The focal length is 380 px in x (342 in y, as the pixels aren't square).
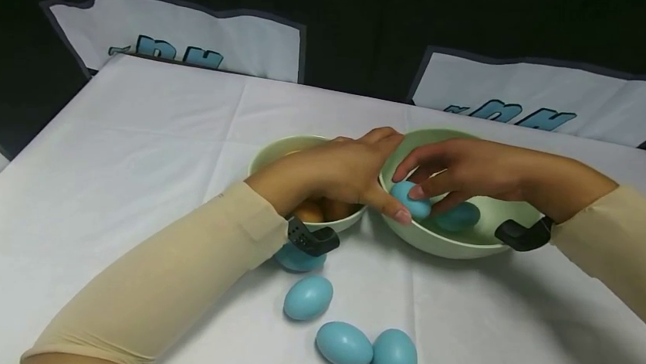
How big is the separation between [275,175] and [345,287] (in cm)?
18.1

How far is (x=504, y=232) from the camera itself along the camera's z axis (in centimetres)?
40.0

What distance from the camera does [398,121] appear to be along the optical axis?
25.64 inches

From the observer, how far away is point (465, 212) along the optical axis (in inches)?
18.48

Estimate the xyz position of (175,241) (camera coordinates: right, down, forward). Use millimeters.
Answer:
(-129, 58, 322)

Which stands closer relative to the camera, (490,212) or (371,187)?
(371,187)

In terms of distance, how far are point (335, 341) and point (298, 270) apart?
9.3cm

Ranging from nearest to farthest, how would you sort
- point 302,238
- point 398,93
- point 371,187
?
point 302,238
point 371,187
point 398,93

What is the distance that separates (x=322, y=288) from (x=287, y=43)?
43.7cm

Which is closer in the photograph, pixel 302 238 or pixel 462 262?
pixel 302 238

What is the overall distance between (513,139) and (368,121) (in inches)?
10.41

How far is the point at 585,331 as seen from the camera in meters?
0.430

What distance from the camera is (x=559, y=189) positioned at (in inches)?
13.52

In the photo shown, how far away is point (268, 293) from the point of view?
0.413 meters

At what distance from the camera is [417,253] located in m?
0.473

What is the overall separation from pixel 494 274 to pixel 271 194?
0.312 m

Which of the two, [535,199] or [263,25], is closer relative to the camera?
[535,199]

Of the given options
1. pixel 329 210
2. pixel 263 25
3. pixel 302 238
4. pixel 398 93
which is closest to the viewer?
pixel 302 238

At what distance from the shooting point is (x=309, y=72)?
65.3 centimetres

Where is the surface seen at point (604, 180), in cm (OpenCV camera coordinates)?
(24.5, -0.1, 33.8)

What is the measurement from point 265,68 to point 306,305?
462mm

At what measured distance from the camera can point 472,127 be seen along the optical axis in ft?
2.183

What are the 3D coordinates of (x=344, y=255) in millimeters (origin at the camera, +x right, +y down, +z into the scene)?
(26, 101, 461)
